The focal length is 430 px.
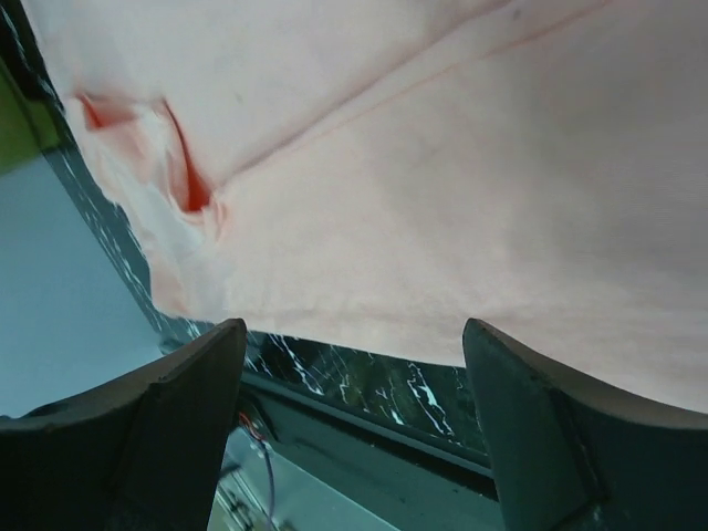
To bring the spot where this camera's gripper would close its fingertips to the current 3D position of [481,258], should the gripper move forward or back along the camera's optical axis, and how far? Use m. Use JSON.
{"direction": "forward", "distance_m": 0.033}

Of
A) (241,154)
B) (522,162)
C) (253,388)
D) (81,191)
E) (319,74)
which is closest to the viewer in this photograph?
(522,162)

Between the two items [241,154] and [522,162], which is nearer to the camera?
[522,162]

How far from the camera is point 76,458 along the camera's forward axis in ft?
0.197

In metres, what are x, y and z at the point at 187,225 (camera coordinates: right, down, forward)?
(-0.141, -0.037, 0.358)

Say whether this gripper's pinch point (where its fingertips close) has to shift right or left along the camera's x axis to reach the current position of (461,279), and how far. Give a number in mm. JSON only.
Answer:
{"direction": "right", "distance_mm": 49}

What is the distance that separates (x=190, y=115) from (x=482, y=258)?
22.4 cm

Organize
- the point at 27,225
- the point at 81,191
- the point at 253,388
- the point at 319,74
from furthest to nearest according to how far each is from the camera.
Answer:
the point at 27,225, the point at 81,191, the point at 253,388, the point at 319,74

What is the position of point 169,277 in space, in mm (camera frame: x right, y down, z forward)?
(-230, 8, 525)

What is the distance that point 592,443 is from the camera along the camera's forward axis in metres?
0.068

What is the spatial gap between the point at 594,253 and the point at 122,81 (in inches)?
14.13

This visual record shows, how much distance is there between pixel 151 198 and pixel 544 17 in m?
0.386

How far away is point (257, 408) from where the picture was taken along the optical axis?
0.555 meters

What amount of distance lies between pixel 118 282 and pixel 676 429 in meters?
0.869

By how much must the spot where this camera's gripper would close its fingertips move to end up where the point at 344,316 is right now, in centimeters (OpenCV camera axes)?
(-0.7, 1.2, 13.9)

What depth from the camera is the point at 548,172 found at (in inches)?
5.68

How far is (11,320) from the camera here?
2.268ft

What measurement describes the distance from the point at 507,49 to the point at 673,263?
0.273ft

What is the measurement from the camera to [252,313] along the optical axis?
1.281ft

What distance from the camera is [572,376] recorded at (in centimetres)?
9.2

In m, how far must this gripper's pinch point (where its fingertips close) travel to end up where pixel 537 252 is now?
0.075

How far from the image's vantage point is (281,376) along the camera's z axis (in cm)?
44.5

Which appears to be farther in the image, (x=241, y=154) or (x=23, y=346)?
(x=23, y=346)

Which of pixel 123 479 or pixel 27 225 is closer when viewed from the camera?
pixel 123 479

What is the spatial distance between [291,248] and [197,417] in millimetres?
193

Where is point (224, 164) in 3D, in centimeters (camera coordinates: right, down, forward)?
(-9.2, -7.3, 29.6)

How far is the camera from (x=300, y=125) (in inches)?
8.70
